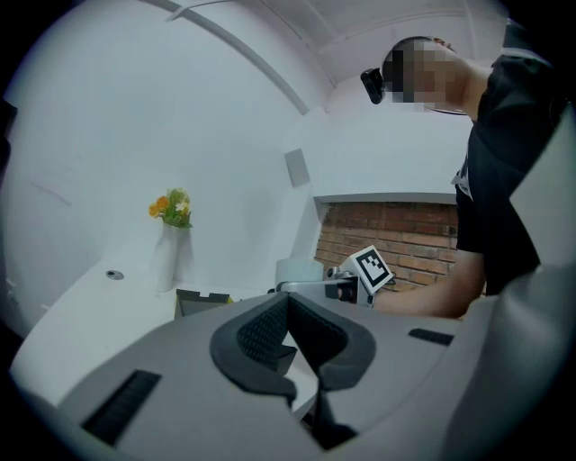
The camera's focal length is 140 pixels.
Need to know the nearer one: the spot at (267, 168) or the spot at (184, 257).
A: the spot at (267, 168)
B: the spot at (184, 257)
B

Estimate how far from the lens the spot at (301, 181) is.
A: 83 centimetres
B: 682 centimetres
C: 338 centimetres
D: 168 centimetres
A

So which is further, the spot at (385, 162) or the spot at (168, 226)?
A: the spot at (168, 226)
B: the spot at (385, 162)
B

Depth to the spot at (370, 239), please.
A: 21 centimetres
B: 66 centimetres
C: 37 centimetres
B

